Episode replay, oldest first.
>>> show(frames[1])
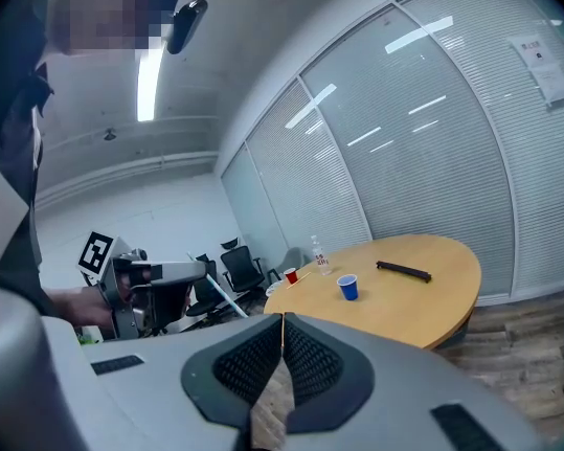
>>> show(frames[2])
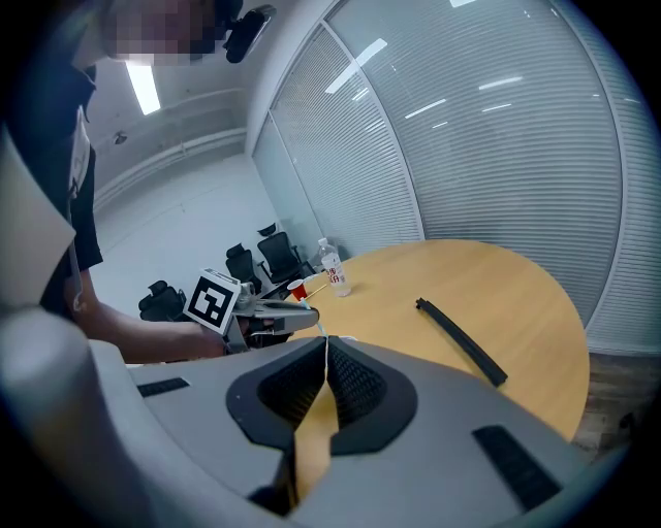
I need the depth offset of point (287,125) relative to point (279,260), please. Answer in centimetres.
Approximately -129 centimeters.
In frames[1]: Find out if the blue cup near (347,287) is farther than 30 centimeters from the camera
Yes.
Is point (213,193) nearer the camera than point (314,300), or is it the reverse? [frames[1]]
Point (314,300).
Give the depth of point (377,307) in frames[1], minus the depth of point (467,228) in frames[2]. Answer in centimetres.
-23 centimeters.
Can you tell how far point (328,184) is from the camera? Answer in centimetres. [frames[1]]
Approximately 139 centimeters.
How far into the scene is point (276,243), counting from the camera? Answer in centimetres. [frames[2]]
Approximately 250 centimeters.
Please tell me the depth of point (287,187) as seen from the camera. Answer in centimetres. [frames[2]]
Approximately 180 centimeters.
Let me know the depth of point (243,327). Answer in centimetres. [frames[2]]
Approximately 20 centimeters.
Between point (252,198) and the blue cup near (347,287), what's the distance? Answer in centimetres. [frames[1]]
Approximately 204 centimeters.
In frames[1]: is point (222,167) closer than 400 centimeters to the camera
Yes.
